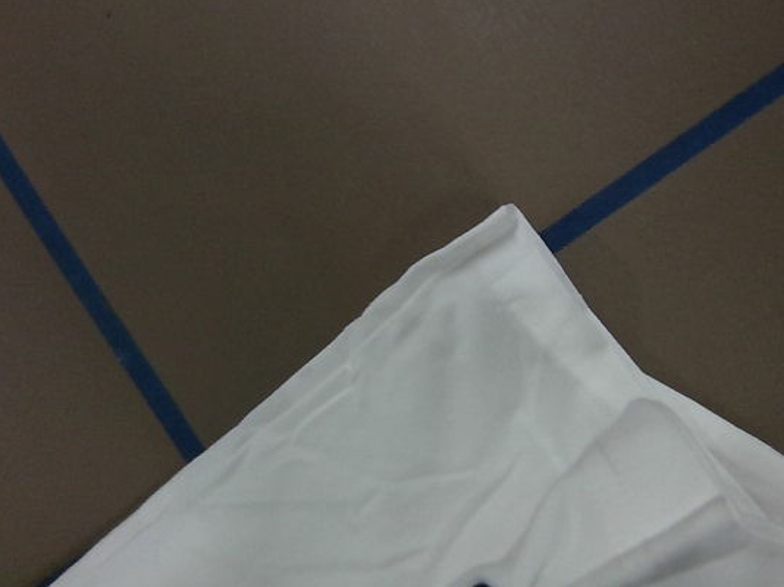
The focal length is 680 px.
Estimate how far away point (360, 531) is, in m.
0.257
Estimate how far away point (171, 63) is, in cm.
27.5
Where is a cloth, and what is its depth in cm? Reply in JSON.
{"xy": [473, 438], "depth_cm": 25.3}
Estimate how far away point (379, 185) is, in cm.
26.6
